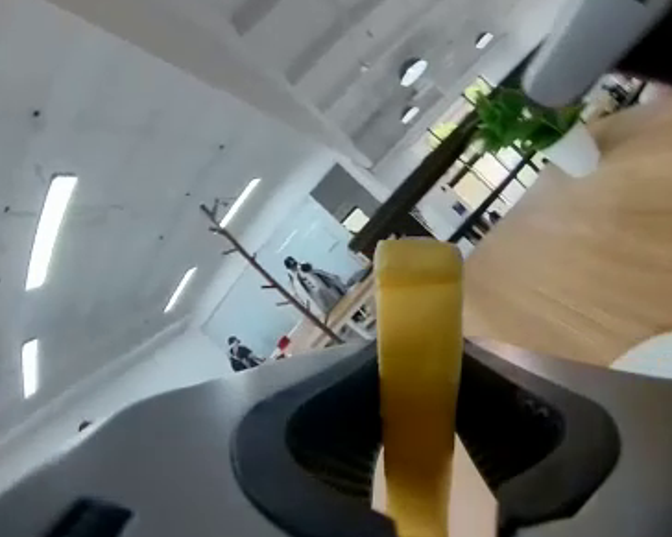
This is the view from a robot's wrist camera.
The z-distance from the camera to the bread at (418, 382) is 3 inches.
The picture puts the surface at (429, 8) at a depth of 152 inches.
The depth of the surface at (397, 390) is 3 inches.
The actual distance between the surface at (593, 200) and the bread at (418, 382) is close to 19 inches.
